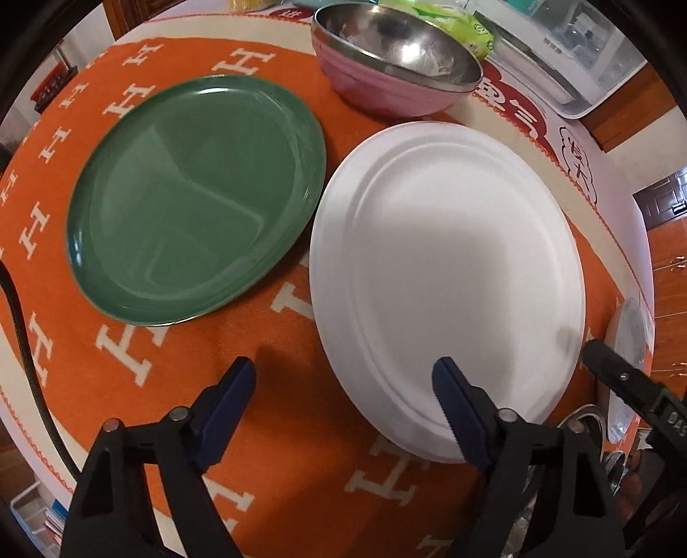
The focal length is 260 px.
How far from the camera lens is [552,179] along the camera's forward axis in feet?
0.66

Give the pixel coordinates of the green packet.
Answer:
[477, 34]

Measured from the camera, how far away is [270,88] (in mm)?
134

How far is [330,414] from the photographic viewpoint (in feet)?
0.42

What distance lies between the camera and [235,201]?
0.13m

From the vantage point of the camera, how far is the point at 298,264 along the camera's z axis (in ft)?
0.45

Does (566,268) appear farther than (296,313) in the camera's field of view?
Yes

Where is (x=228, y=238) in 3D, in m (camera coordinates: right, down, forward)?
(-0.060, -0.028, 0.128)

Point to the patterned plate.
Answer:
[628, 338]

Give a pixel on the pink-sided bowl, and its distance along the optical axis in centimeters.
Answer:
[386, 86], 11.8 centimeters

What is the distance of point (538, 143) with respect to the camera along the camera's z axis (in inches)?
8.23

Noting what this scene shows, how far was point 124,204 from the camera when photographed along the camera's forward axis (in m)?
0.12

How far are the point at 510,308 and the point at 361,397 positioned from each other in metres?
0.12

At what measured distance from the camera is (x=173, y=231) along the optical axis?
0.12 meters

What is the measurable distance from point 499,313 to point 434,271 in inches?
2.26

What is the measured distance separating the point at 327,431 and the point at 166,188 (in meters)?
0.17

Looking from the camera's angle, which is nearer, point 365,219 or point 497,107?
point 365,219

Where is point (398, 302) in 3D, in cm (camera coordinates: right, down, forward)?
(3.1, 0.6, 14.4)

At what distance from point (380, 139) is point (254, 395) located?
160 millimetres

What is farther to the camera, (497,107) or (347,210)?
(497,107)
